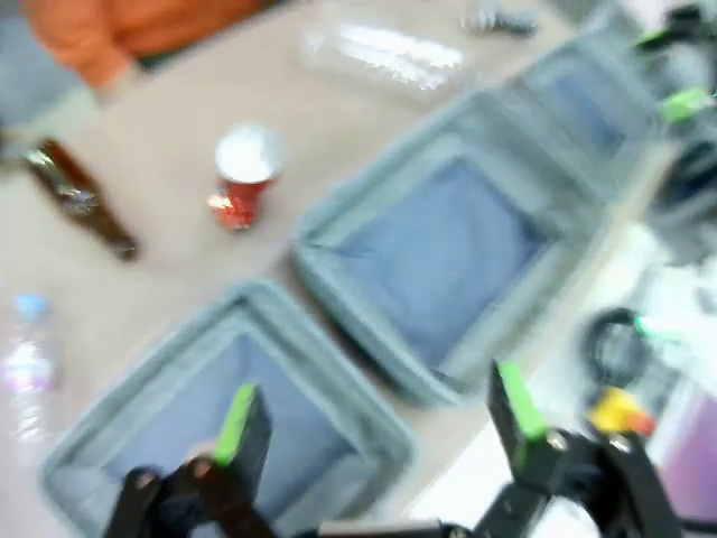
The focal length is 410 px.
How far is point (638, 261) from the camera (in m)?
0.701
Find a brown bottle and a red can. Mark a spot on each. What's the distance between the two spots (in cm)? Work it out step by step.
Brown bottle: pixel (56, 170), depth ≈ 33.8 cm
Red can: pixel (250, 167), depth ≈ 30.7 cm
Offset across the image ≈ 23.7 cm
Depth offset = 33.8 − 30.7 = 3.1 cm
Total distance = √(offset across the image² + depth offset²) = √(23.7² + 3.1²) = 23.9 cm
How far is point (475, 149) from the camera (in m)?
0.475
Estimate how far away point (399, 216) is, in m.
0.447
